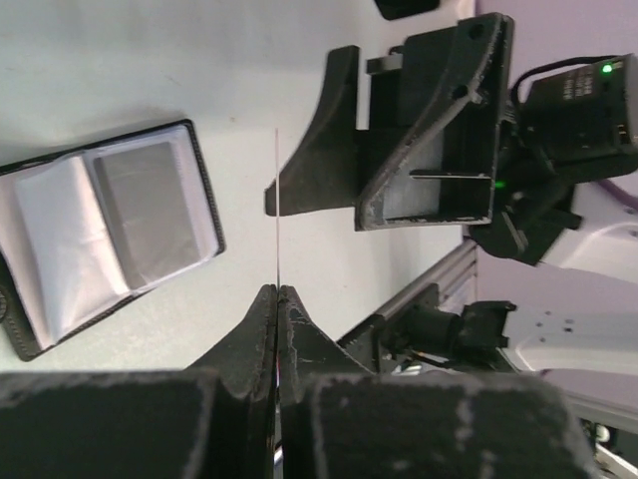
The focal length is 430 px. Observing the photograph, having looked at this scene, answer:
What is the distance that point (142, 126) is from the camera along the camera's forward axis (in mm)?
275

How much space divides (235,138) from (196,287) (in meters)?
0.124

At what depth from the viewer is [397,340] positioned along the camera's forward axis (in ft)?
1.927

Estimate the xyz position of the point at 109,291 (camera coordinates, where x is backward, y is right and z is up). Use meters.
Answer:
(-0.256, -0.131, -0.033)

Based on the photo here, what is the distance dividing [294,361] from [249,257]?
292 millimetres

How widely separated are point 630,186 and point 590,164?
50.4cm

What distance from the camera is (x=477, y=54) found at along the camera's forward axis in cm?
21.0

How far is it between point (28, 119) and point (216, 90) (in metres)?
0.141

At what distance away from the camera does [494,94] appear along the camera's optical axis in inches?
8.59

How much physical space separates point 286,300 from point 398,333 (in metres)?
0.494

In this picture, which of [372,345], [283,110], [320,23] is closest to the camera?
[283,110]

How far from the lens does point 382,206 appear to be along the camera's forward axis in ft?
0.627

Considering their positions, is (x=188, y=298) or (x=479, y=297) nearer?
(x=188, y=298)

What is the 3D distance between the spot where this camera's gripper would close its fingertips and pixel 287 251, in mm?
260

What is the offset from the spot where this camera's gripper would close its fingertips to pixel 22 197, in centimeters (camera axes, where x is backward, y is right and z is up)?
(-6.4, -14.2, 4.1)

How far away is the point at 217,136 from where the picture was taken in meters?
0.329

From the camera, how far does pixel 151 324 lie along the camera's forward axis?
0.292 m

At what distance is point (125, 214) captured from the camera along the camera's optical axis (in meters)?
0.257

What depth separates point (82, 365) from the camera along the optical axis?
0.833 feet

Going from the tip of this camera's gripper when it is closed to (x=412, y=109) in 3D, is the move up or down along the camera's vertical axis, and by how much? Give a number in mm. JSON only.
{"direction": "up", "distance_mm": 93}

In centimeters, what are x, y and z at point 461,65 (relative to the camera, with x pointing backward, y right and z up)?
(-21.3, 6.8, 8.4)

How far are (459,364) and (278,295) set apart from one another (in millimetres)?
490

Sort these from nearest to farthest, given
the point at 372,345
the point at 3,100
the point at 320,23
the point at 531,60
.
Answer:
the point at 3,100 → the point at 320,23 → the point at 372,345 → the point at 531,60

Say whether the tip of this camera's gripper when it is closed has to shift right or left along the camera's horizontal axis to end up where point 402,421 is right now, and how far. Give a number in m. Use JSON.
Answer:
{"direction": "right", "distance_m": 0.021}

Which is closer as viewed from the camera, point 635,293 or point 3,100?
point 3,100

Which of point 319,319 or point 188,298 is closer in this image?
point 188,298

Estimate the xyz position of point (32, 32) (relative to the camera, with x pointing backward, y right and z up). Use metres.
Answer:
(-0.218, -0.156, 0.113)
